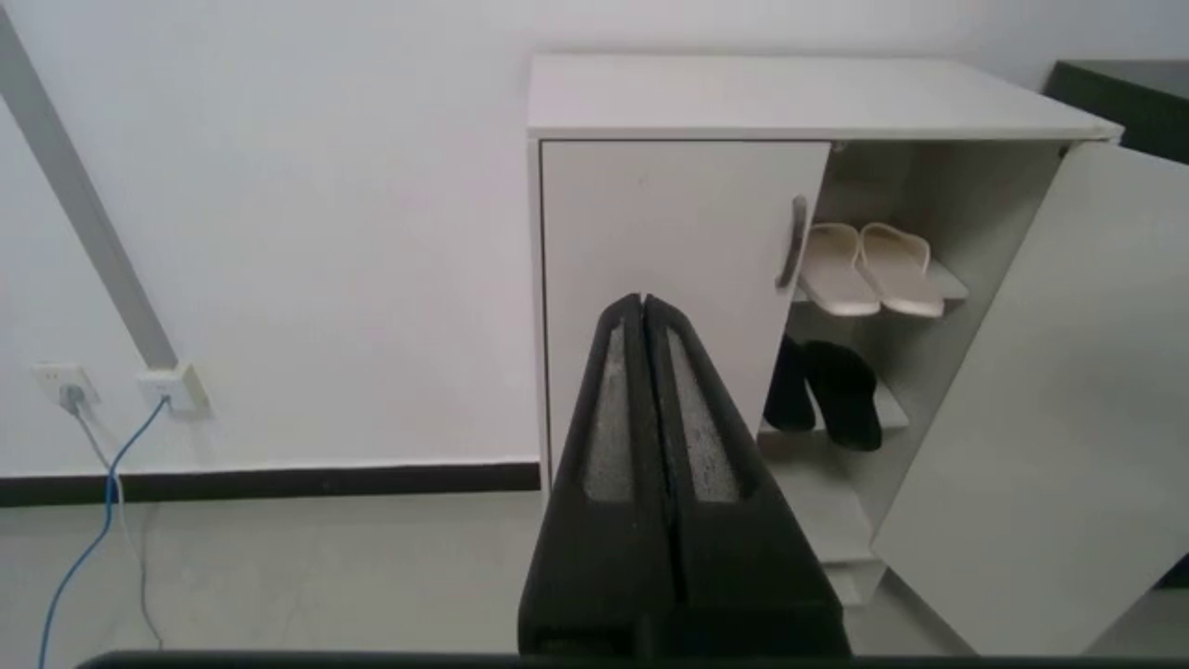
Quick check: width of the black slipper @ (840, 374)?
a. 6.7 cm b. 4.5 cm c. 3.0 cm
a
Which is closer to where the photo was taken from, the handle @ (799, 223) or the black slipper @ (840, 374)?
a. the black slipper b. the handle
b
